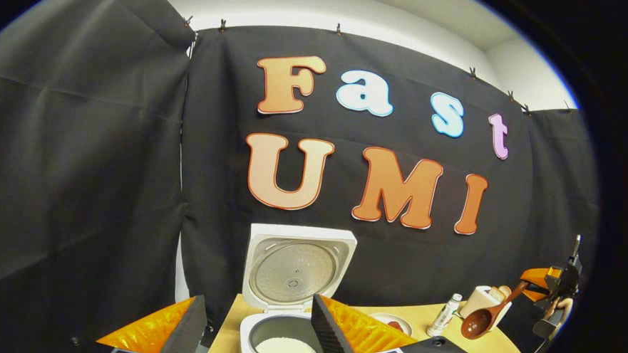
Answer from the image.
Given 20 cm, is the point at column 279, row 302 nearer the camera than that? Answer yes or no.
no
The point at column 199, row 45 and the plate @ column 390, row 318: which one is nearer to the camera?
the plate @ column 390, row 318
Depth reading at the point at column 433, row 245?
85 cm
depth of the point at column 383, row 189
84 cm
